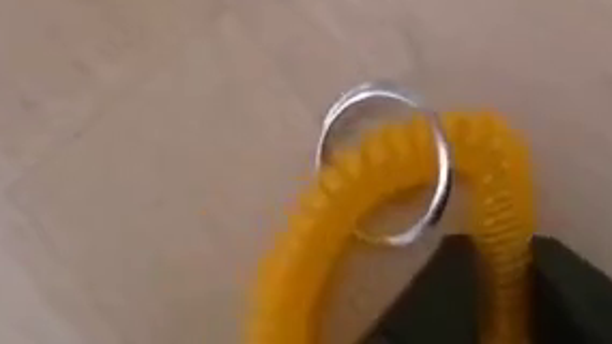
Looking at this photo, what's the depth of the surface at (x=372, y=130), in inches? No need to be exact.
approximately 4 in

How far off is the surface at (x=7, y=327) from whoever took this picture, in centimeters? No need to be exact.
approximately 11 cm

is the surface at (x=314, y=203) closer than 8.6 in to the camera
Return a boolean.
true

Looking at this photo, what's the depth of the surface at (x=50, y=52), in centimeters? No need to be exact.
approximately 11 cm

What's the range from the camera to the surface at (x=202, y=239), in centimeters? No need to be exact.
approximately 10 cm

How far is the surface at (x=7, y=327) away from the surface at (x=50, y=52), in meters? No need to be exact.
approximately 0.04 m

